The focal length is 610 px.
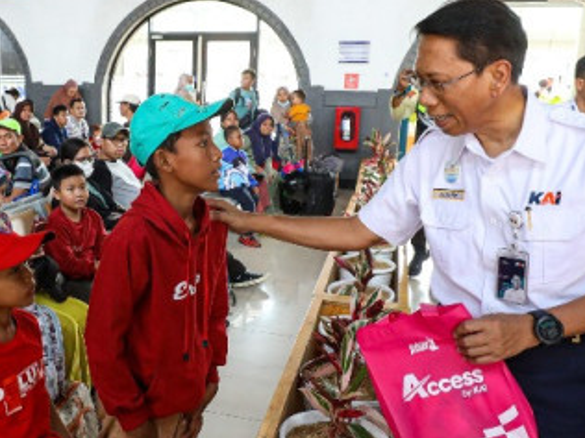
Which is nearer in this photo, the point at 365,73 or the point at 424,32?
the point at 424,32

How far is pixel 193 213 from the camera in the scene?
1708 mm

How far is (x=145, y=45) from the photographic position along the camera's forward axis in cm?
1177

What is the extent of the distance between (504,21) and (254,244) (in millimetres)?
5391

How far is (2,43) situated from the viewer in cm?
1160

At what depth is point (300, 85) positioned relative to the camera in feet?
33.9

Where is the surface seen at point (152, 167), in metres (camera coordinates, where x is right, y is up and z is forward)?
(-0.39, 0.14, 1.62)

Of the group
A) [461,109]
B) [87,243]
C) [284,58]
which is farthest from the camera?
[284,58]

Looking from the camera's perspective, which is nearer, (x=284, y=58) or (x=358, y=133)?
(x=358, y=133)

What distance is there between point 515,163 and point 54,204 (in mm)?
3340

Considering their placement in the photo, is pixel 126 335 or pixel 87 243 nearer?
pixel 126 335

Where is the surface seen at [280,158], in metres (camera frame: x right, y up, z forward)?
(-0.23, 0.85, 8.61)

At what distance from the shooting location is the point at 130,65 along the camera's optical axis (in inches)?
469

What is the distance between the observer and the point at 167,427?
1.70m

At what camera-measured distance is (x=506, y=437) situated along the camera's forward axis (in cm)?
140

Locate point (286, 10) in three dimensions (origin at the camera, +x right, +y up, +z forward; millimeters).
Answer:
(-173, 3429, 10104)

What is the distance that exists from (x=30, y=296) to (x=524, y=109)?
129 centimetres

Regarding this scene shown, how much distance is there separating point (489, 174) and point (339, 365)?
1021 mm

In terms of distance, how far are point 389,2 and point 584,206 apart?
918cm

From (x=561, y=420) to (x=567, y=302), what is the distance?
253 mm

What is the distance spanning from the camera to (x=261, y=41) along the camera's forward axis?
38.5 ft

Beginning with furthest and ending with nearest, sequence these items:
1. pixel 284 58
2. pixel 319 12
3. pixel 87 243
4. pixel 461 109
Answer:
1. pixel 284 58
2. pixel 319 12
3. pixel 87 243
4. pixel 461 109

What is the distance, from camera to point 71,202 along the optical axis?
3341 mm
